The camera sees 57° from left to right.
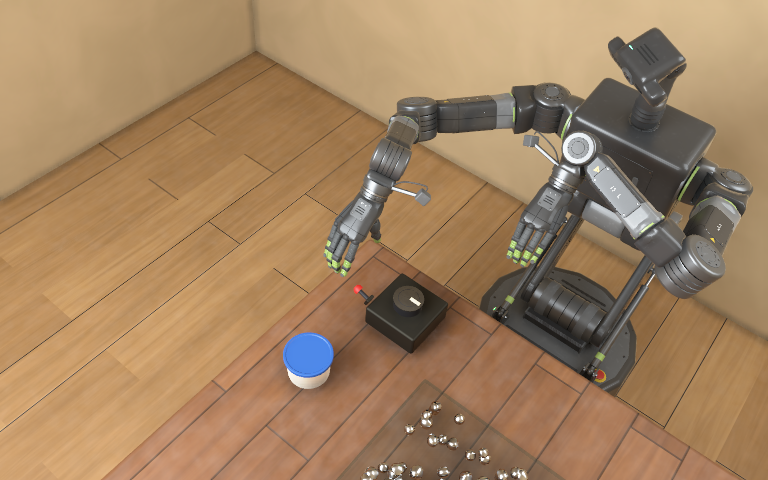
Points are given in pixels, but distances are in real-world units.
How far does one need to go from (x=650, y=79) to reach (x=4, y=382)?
2.138m

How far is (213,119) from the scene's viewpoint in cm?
322.3

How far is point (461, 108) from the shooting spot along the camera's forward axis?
1671 mm

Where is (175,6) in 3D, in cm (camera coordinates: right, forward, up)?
(-89.1, 302.3, 99.8)

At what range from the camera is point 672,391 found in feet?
8.034

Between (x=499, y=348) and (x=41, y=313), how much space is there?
170.2 cm

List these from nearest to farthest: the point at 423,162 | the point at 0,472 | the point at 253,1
the point at 0,472 → the point at 423,162 → the point at 253,1

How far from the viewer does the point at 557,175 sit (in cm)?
139.7

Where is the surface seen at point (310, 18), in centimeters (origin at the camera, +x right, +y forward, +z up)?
(-33.1, 318.5, 99.8)

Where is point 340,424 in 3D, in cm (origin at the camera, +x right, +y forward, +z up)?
(-9.2, 149.4, -39.0)

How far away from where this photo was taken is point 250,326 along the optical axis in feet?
8.240

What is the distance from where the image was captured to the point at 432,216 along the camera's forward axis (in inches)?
114.81

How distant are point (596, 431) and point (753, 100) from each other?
1.222 meters

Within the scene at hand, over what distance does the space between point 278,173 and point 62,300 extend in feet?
3.251

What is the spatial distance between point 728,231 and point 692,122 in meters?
0.304

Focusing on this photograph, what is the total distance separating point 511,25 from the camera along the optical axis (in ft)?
8.282

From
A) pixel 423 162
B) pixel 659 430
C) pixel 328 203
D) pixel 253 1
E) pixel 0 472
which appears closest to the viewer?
pixel 659 430

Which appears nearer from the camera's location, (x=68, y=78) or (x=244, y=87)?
(x=68, y=78)

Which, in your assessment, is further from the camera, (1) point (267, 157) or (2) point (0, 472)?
(1) point (267, 157)

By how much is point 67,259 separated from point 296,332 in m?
1.422

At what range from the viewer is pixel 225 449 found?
1.443 meters

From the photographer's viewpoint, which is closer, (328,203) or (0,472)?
(0,472)

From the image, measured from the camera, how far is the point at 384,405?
1530 millimetres
